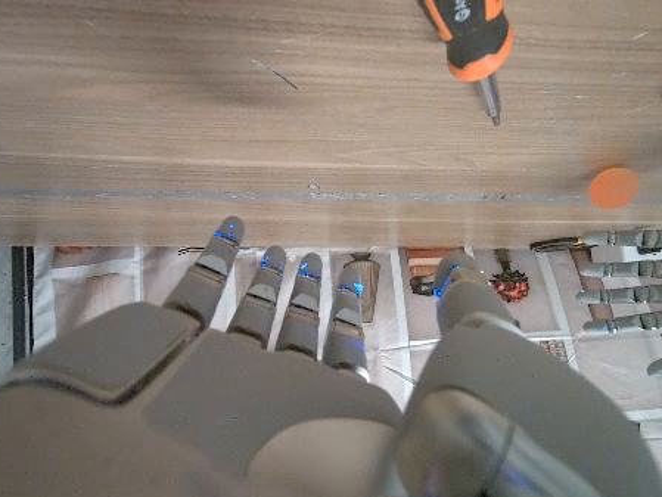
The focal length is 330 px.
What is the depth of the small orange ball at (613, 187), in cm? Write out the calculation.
True span ≈ 4.4 cm
Opposite edges: (613, 167), (613, 208)
Span in pixels = 208 − 167 = 41 px
Depth = focal length × true span / span in pixels = 330 × 4.4 / 41 = 35.4 cm
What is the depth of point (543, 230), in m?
0.63
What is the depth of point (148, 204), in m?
0.43
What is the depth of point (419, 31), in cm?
19.6
